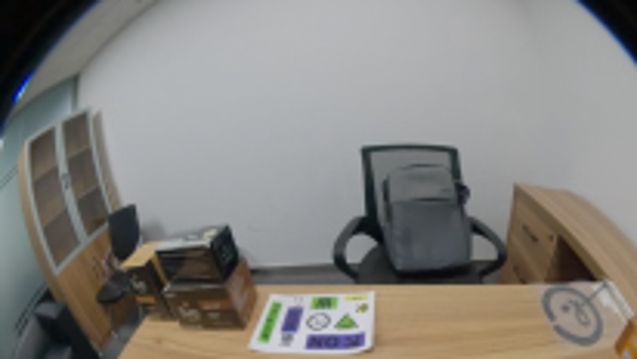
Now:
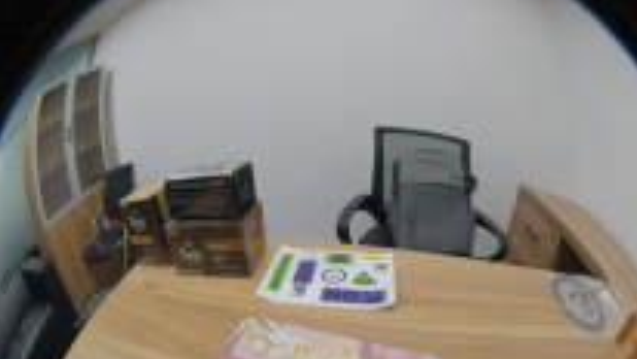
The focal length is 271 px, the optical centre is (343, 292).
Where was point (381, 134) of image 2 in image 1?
[368, 154]
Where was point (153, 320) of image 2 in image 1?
out of view
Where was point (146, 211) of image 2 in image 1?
[145, 275]
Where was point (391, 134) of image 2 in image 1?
[377, 152]
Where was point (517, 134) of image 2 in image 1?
[507, 131]
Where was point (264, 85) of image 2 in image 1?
[249, 115]
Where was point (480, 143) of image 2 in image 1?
[471, 146]
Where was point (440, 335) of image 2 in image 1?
out of view
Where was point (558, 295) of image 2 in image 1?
[549, 311]
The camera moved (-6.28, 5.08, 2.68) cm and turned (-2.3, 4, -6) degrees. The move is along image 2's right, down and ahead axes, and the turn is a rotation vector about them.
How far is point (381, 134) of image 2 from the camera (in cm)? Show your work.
Same point in image 1: (368, 154)
Lens distortion: too large to triangulate
Estimated depth ≈ 97.7 cm
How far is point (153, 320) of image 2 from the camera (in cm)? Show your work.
Same point in image 1: out of view, so can't triangulate
Estimated depth ≈ 33.8 cm
